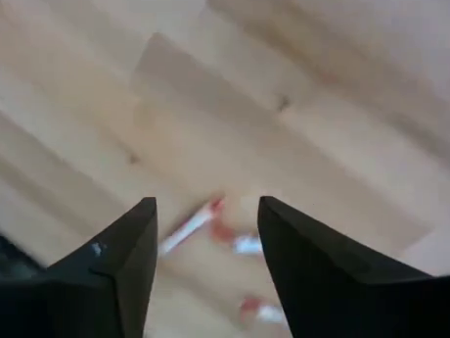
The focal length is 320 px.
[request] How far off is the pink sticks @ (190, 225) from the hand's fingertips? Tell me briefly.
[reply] The distance separating the pink sticks @ (190, 225) from the fingertips is 14.9 centimetres.
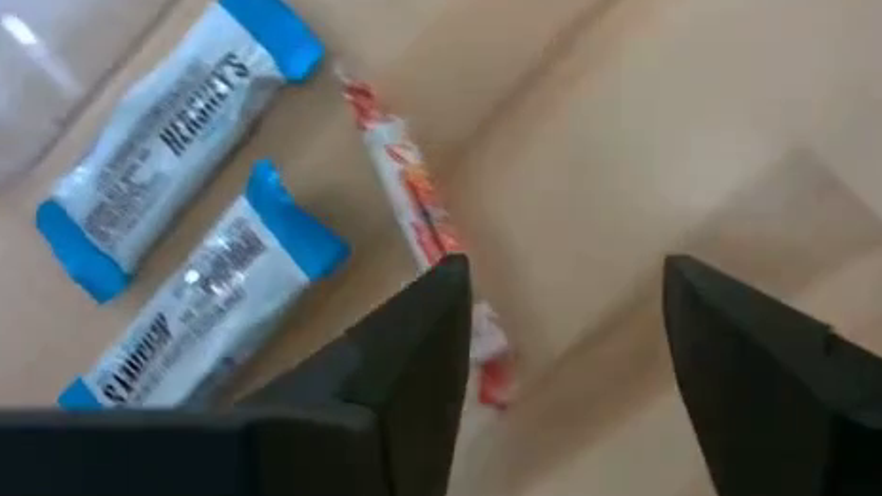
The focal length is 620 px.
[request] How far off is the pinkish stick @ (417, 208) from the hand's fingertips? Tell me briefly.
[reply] The distance separating the pinkish stick @ (417, 208) from the fingertips is 5.8 centimetres.
